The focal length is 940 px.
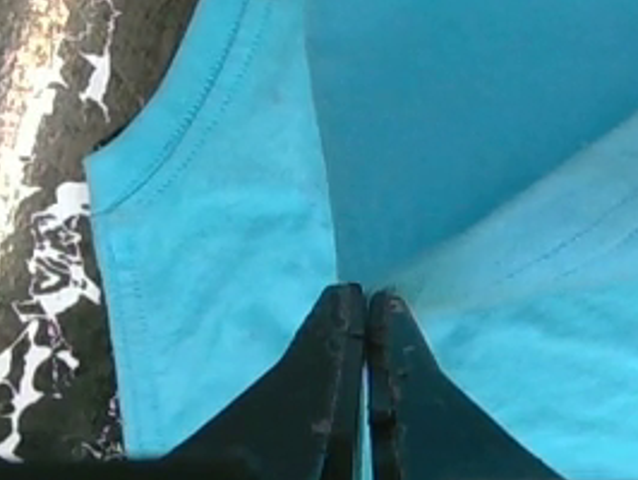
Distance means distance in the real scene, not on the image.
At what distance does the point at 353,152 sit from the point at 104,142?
0.079 metres

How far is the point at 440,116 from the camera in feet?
0.963

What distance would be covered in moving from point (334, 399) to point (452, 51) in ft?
0.688

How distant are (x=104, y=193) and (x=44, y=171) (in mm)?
20

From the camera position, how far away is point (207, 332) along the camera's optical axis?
12.64 inches

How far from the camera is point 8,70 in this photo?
0.953ft

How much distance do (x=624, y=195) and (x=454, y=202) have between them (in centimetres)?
5.6

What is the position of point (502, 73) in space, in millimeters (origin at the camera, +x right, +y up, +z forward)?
(58, 53, 292)

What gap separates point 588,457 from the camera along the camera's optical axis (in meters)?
0.347

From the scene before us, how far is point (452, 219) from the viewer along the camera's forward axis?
0.982 ft

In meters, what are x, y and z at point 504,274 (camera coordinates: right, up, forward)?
(0.061, -0.011, 0.305)

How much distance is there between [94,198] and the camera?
0.302m

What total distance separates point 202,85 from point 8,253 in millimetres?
85

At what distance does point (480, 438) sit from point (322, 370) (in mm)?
24

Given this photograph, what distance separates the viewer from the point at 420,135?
11.59 inches

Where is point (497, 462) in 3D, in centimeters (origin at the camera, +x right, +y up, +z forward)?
(1.6, -2.0, 8.3)

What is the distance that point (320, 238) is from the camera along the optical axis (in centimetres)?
31.3

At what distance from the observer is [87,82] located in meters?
0.293
